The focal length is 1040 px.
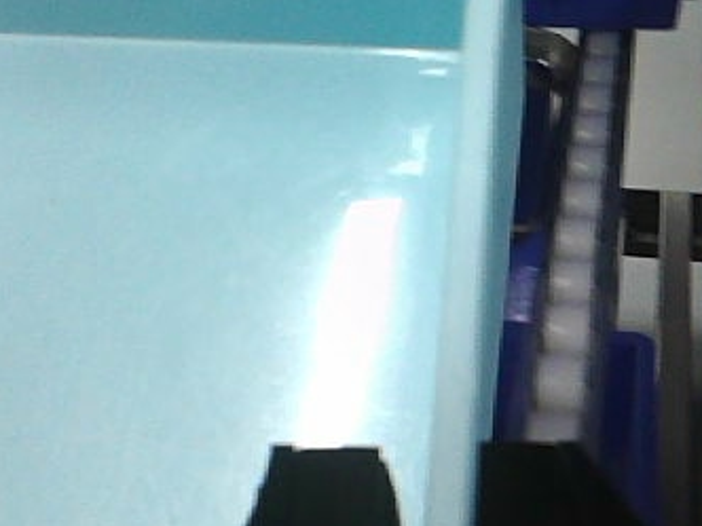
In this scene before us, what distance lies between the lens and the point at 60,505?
207 mm

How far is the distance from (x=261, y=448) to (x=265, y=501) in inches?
4.14

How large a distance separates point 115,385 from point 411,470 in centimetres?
6.0

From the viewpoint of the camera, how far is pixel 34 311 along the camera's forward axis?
0.212 meters

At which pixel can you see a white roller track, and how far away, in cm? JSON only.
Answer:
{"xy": [588, 246], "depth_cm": 54.6}

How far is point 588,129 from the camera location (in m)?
0.635

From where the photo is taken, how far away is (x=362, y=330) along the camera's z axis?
8.04 inches

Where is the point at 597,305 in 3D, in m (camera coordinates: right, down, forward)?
(0.122, 0.021, 0.511)

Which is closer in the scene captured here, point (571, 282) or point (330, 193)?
point (330, 193)

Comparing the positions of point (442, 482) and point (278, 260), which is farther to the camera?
point (278, 260)

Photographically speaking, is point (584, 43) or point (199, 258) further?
point (584, 43)

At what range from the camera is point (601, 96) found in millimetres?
660

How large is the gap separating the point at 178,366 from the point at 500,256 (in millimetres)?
88

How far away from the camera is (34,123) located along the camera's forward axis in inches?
8.85

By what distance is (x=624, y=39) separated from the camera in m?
0.704

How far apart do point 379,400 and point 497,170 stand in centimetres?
7.5

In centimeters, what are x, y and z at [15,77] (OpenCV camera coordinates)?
(-7.2, -4.0, 23.0)

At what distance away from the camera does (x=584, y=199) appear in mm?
576
